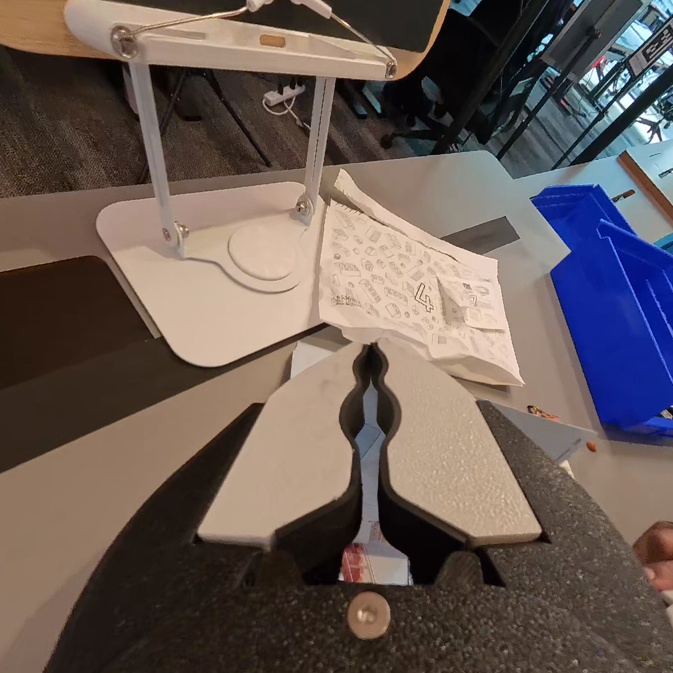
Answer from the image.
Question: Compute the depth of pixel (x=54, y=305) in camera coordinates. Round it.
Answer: The depth of pixel (x=54, y=305) is 28 cm.

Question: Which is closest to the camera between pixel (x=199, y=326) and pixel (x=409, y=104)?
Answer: Of the two, pixel (x=199, y=326) and pixel (x=409, y=104), the one nearest the camera is pixel (x=199, y=326).

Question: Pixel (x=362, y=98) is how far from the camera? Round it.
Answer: The range from the camera to pixel (x=362, y=98) is 236 cm.

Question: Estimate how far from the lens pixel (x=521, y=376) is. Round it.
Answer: Pixel (x=521, y=376) is at a depth of 43 cm.

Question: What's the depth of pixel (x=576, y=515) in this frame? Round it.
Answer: The picture puts pixel (x=576, y=515) at a depth of 6 cm.

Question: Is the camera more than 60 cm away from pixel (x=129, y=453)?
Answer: No.

